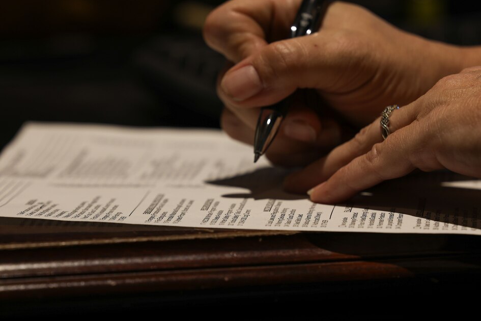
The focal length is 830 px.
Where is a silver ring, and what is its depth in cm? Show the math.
Position in the image: (387, 119)
Edges: (382, 138), (391, 105)
Size in the image = sqrt((391 - 382)^2 + (138 - 105)^2) = 34 px
Actual size ≈ 1.8 cm
Distance = focal length * actual size / size in the image = 830 * 1.8 / 34 = 43.9 cm
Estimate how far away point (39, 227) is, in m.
0.412
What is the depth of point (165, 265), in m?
0.387
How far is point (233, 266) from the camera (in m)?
0.388
